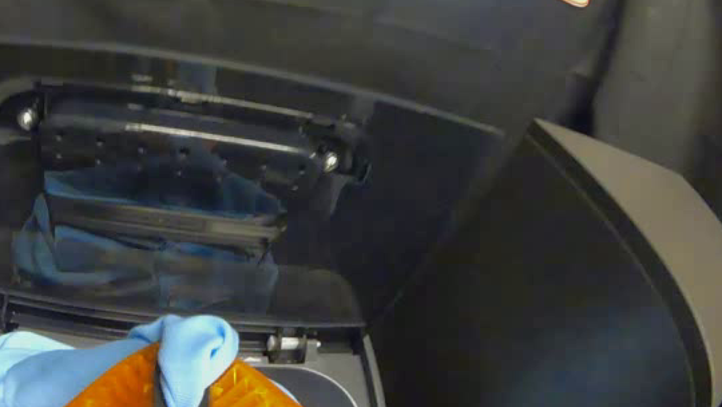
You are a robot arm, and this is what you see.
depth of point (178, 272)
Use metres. 0.279 metres
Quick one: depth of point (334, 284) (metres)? 0.332 metres
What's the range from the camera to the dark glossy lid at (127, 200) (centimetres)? 22.2 centimetres
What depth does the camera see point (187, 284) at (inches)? 11.4 inches
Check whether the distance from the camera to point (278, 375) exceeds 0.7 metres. no
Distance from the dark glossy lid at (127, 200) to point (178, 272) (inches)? 3.2 inches
